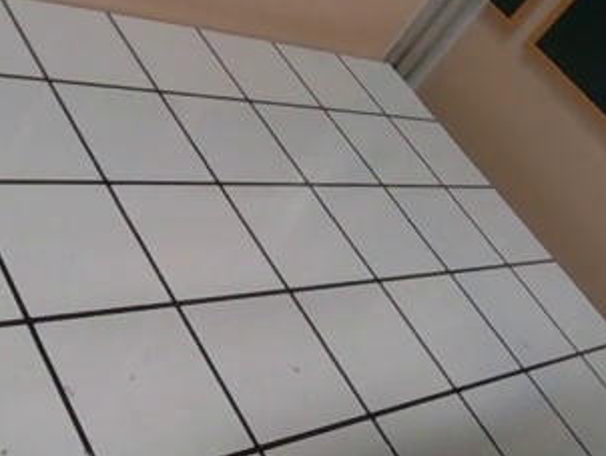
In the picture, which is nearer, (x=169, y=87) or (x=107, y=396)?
(x=107, y=396)

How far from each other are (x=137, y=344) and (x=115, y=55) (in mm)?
289

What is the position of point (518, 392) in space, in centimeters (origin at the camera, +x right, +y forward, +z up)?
(16.1, 62.0, -12.5)

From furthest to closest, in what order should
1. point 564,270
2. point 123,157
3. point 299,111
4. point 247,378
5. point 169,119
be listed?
point 564,270 > point 299,111 > point 169,119 > point 123,157 > point 247,378

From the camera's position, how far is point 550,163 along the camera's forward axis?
90.9cm

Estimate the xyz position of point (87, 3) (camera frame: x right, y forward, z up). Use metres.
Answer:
(-0.181, 0.669, 0.188)

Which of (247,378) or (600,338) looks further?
(600,338)

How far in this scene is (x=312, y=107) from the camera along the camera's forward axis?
0.764 meters

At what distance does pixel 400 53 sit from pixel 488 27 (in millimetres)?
101

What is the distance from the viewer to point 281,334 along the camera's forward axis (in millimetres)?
502

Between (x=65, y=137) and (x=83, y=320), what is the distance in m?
0.155

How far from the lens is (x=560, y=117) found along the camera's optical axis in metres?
0.908

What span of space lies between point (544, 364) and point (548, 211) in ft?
0.885

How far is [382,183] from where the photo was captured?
73.5cm

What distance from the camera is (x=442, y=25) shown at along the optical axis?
97.6cm

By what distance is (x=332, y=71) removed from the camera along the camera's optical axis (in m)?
0.851

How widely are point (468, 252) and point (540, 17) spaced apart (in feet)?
1.062

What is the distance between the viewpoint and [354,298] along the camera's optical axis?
580 mm

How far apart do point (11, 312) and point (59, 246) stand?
0.064 m

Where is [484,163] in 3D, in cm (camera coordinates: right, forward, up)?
(20.0, 95.0, 6.9)

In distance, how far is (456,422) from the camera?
1.791ft

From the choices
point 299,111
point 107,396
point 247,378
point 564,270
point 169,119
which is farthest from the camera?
point 564,270

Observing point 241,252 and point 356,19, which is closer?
point 241,252
